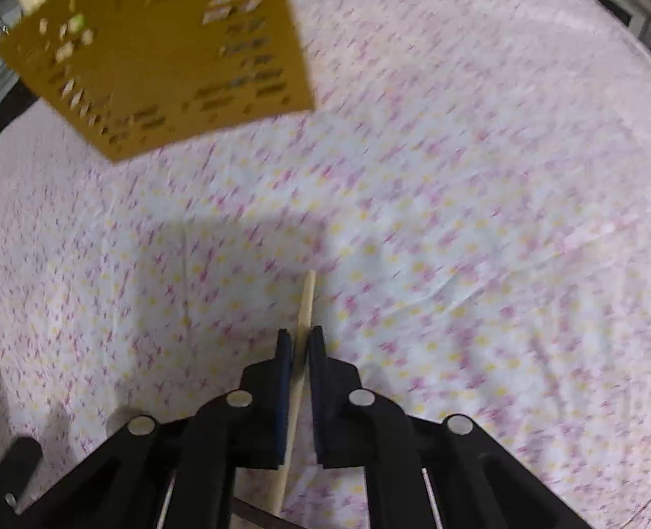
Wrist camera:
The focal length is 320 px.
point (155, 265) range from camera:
15.4 cm
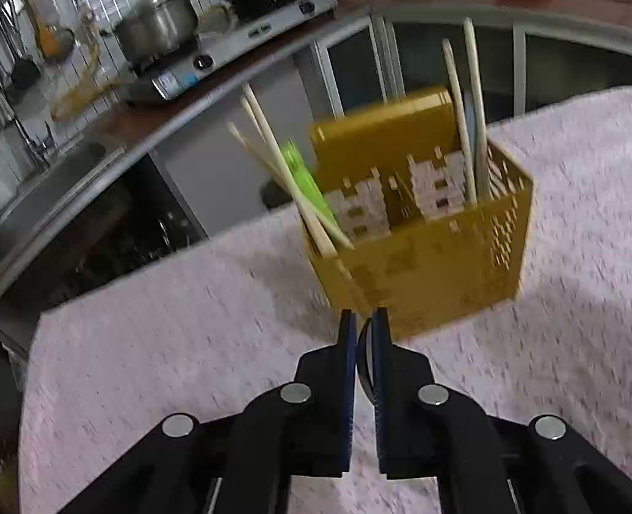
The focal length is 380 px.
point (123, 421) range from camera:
32.0 cm
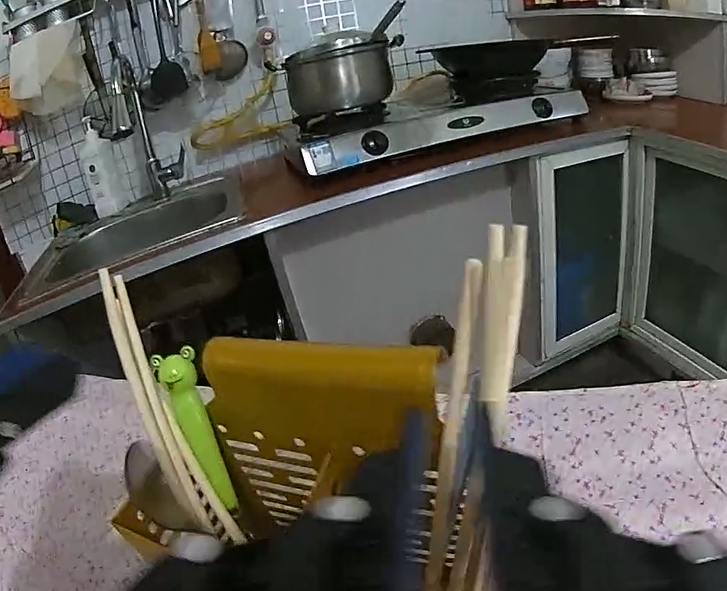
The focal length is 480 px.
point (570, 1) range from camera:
121.1 cm
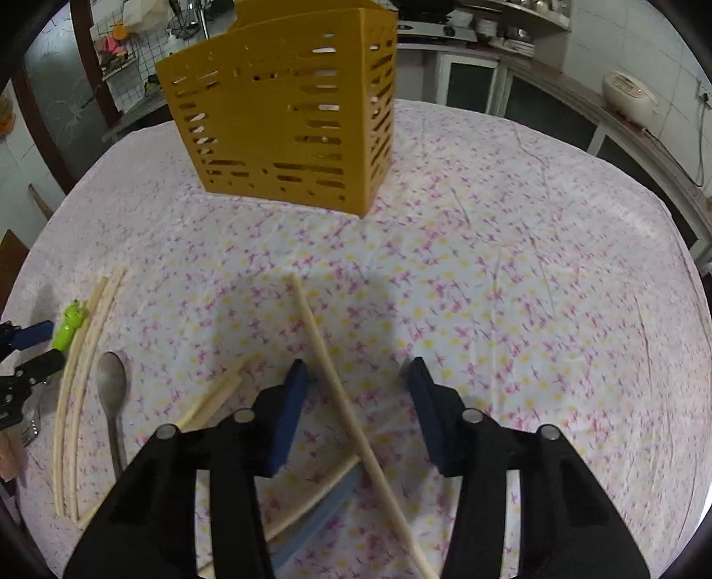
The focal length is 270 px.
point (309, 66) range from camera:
10.8 cm
